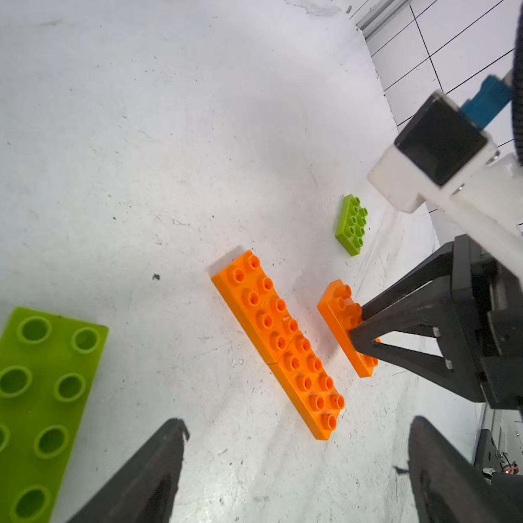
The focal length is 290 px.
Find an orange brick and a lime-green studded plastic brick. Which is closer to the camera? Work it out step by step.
Orange brick: pixel (303, 378), depth ≈ 18.9 cm
Lime-green studded plastic brick: pixel (1, 473), depth ≈ 8.9 cm
Compare the depths: 8.9 < 18.9
Closer to the camera: lime-green studded plastic brick
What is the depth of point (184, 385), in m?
0.146
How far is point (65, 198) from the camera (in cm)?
13.2
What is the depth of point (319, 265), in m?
0.262
